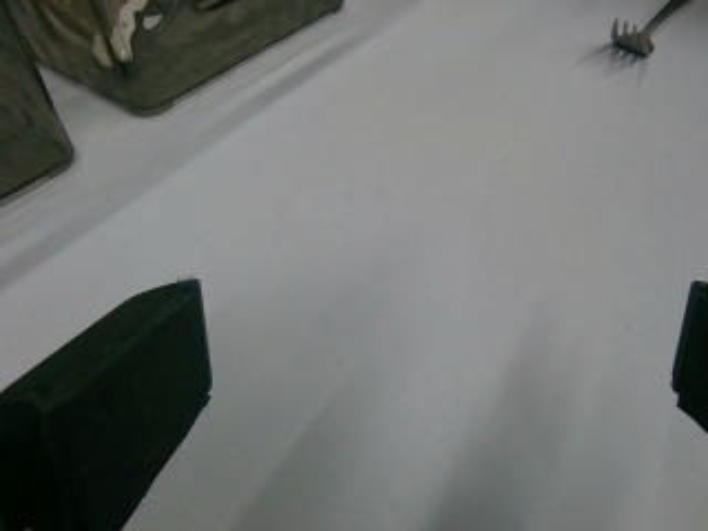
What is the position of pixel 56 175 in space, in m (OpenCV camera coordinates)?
(-0.108, -0.033, 0.185)

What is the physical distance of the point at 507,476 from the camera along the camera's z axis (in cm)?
12.5

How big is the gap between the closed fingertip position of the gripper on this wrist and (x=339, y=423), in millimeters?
47

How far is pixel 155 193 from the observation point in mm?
183

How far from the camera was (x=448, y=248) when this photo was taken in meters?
0.173

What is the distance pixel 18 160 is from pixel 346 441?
5.71 inches

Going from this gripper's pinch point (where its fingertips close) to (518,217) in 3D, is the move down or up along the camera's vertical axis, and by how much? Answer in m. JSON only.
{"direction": "up", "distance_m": 0.026}

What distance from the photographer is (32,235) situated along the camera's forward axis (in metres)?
0.168

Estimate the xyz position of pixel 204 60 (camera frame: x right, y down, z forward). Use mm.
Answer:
(-65, -90, 217)

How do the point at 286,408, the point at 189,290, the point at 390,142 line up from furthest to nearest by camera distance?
the point at 390,142 → the point at 286,408 → the point at 189,290

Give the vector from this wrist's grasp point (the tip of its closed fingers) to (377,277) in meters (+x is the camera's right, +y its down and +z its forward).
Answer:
(-0.012, -0.003, 0.052)

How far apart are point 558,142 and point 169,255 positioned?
0.173 metres

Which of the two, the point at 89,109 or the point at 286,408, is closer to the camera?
the point at 286,408

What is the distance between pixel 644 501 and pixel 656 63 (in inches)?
10.17

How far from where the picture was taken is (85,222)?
0.172 m

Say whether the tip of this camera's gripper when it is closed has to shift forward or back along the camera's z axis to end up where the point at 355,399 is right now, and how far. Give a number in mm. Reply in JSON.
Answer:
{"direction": "forward", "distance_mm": 24}

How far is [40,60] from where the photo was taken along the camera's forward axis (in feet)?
0.738

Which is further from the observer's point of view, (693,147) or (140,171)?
(693,147)

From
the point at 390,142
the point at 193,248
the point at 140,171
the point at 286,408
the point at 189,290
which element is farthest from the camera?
the point at 390,142

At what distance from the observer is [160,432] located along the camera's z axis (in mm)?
73

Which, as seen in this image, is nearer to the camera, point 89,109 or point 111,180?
point 111,180

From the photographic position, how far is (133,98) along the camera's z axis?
0.665ft

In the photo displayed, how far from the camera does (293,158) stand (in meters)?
0.199

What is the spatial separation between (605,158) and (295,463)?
18.6 centimetres

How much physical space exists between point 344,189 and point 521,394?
100 millimetres

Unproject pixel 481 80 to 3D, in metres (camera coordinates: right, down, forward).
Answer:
(0.067, -0.097, 0.246)

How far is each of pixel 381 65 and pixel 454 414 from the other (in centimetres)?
18.6
